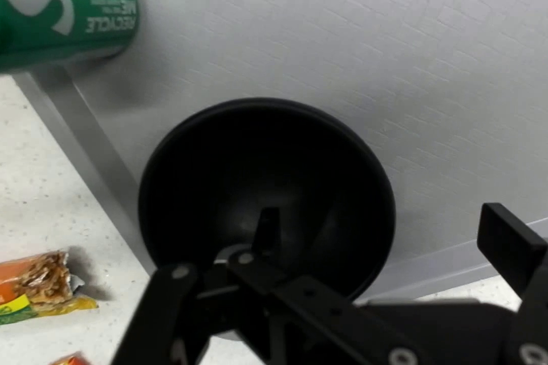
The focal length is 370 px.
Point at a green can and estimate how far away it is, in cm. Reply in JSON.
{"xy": [37, 31], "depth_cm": 12.7}
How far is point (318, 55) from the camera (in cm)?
20.4
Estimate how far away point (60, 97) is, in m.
0.208
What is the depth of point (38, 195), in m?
0.246
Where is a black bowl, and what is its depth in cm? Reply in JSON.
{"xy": [260, 153], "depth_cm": 19.8}
